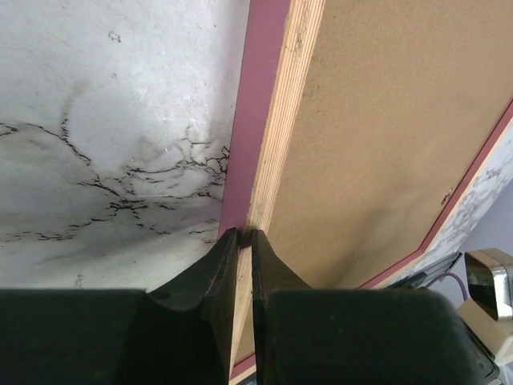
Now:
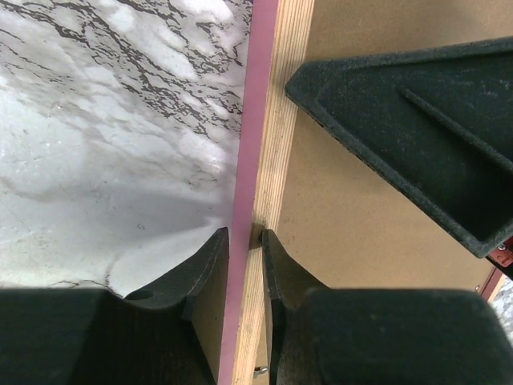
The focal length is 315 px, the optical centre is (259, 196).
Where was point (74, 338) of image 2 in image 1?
on the gripper
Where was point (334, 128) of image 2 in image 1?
moved
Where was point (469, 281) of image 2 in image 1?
[447, 180]
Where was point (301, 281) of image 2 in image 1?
on the gripper
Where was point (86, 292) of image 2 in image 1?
on the gripper
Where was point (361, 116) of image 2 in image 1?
moved
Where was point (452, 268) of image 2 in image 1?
[439, 163]
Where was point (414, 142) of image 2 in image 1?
moved
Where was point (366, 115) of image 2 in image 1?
moved
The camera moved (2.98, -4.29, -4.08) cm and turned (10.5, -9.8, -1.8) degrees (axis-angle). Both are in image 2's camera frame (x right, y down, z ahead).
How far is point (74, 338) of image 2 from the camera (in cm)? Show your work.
In image 1: it moves with the camera, so can't triangulate
Depth: about 3.3 cm
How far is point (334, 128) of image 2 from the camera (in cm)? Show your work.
In image 1: it moved, so can't triangulate
Depth: about 10.3 cm
